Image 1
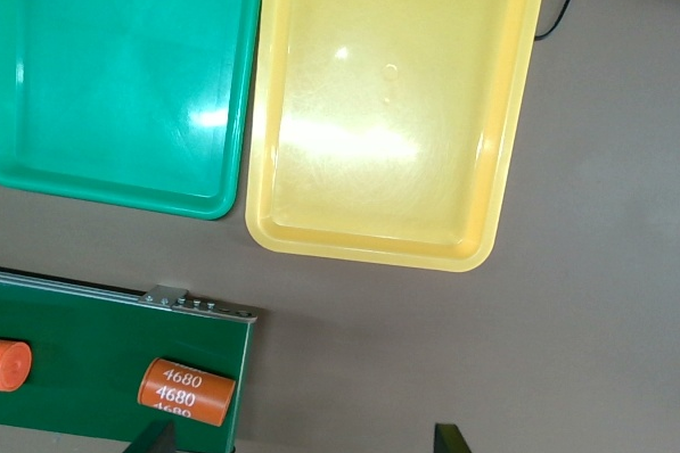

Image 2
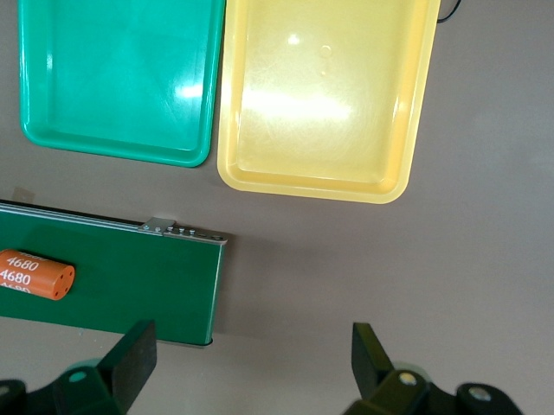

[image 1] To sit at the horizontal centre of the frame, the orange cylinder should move right.
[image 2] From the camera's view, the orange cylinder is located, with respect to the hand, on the left.
